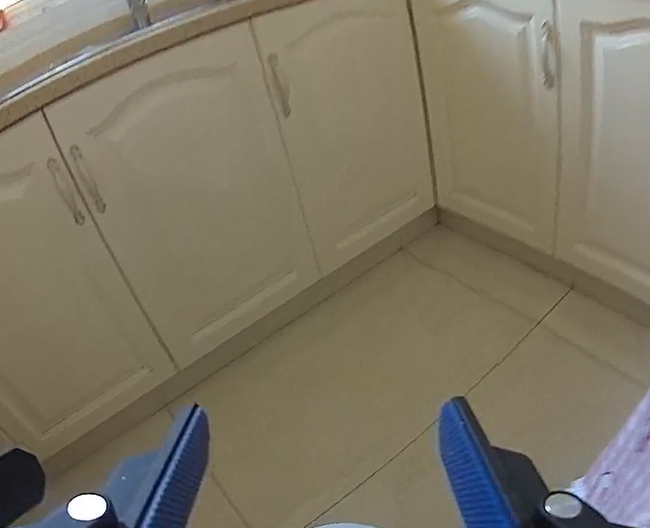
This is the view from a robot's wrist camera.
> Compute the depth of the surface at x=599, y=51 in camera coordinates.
29.7 in.
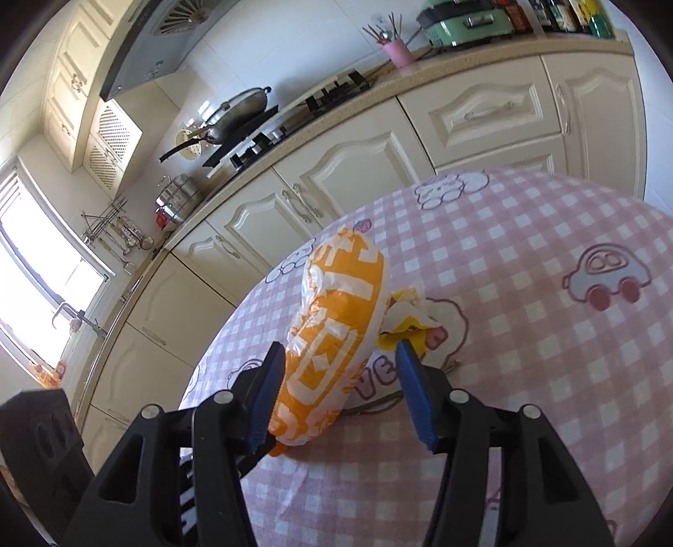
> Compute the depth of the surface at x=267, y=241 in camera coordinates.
37.1 in.
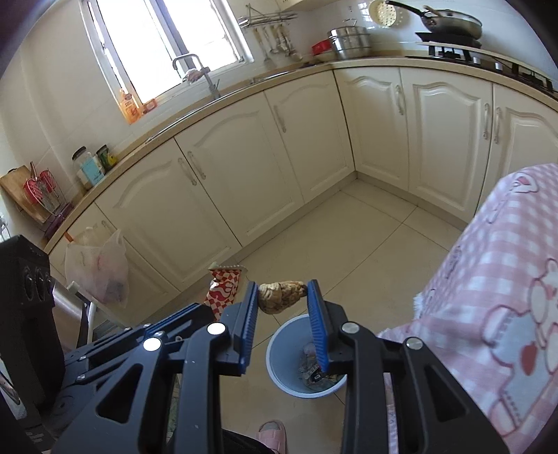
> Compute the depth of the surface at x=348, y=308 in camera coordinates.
31.6 in.
